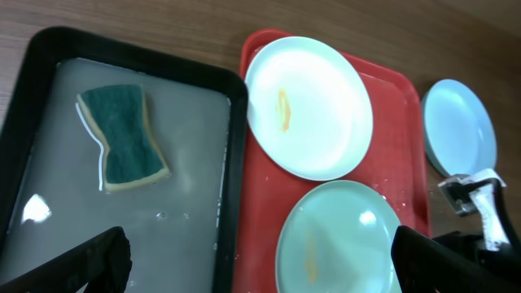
Tell me whether the red tray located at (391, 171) is left or right of the end effector. -> The answer is right.
Are my finger tips less than 30 centimetres off from the green sponge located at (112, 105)? -> Yes
Report the distance the dirty aqua plate located at (343, 223) lies ahead of the fingertips along the gripper's heading. -> Close to 18.3 centimetres.
